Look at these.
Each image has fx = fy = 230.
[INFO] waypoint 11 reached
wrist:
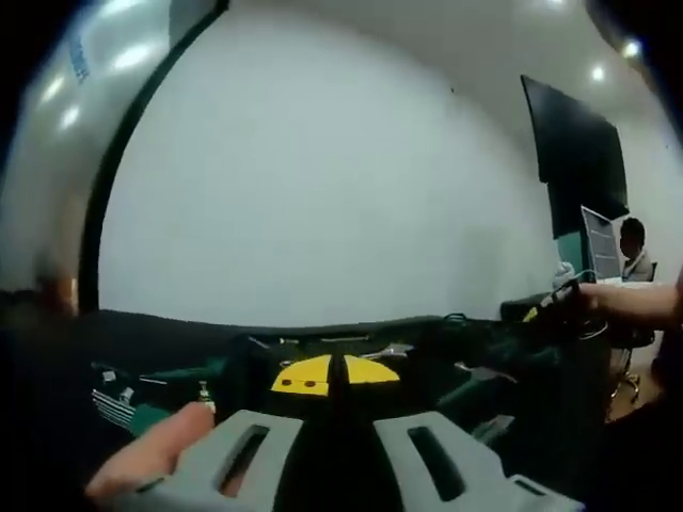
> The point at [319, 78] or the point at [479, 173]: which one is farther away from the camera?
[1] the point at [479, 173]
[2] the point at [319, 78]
[1] the point at [479, 173]
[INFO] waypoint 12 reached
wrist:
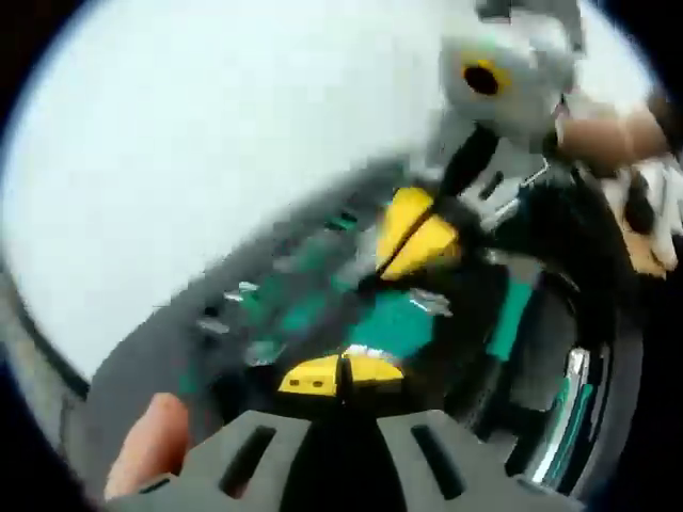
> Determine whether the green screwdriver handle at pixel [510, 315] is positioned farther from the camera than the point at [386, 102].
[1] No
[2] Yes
[1] No
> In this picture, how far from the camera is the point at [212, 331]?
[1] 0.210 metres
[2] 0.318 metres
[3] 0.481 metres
[1] 0.210 metres
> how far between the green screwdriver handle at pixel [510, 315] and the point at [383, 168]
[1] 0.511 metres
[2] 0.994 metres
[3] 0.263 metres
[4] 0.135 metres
[1] 0.511 metres
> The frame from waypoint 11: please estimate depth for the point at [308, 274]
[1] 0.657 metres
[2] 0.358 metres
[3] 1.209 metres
[1] 0.657 metres
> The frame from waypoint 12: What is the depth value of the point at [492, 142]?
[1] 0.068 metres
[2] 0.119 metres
[2] 0.119 metres
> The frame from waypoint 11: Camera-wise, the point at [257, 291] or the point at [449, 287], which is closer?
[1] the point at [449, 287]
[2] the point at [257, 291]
[2] the point at [257, 291]
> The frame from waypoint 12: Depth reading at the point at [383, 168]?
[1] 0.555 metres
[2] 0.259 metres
[1] 0.555 metres
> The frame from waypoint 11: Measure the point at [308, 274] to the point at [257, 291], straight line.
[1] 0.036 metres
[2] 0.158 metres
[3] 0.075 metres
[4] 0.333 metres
[2] 0.158 metres
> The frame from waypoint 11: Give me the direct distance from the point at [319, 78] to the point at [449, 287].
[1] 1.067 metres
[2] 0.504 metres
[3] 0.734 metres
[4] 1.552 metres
[1] 1.067 metres
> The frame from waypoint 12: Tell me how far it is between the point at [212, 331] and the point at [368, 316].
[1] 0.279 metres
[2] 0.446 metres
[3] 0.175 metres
[3] 0.175 metres
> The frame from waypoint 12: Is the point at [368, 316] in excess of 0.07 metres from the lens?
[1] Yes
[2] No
[1] Yes
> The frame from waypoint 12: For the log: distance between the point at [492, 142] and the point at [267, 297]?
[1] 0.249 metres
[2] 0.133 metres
[1] 0.249 metres
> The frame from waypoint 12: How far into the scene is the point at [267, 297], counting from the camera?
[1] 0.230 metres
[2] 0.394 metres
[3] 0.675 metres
[1] 0.230 metres
